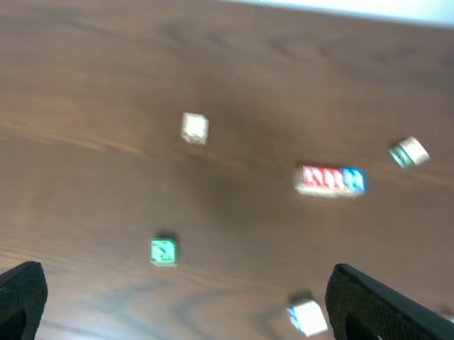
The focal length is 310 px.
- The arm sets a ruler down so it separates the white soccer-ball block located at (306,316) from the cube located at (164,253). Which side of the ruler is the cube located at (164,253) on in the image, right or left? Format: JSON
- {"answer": "left"}
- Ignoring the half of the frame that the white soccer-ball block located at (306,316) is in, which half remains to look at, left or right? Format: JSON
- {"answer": "left"}
